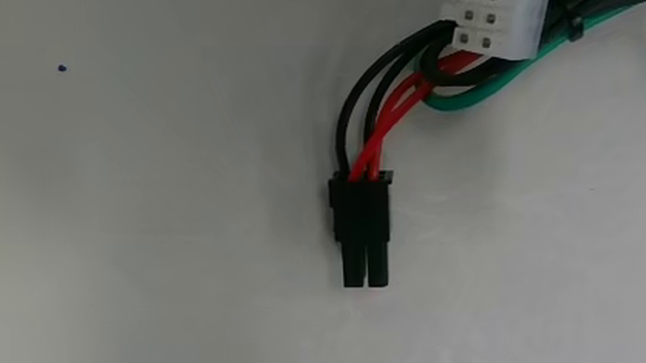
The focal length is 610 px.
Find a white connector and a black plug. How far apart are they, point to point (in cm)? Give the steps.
White connector: pixel (486, 16), depth ≈ 10.8 cm
Black plug: pixel (362, 223), depth ≈ 13.7 cm
Offset across the image ≈ 4.6 cm
Depth offset = 13.7 − 10.8 = 2.9 cm
Total distance = √(offset across the image² + depth offset²) = √(4.6² + 2.9²) = 5.4 cm
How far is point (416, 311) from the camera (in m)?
0.156
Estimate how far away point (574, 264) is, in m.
0.158
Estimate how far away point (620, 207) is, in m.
0.156
